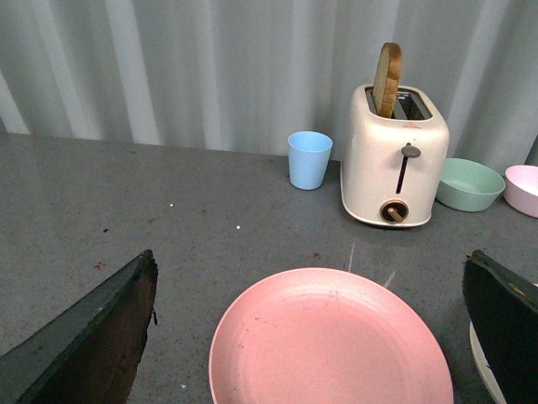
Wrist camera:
(1) Please give the horizontal and the vertical move that line up the jaws with the pink plate near <331, 344>.
Solution: 5.2 centimetres to the right and 27.3 centimetres down in the gripper's frame.
(2) For this image, determine the depth of the pink plate near <331, 344>.
Solution: Roughly 39.3 centimetres.
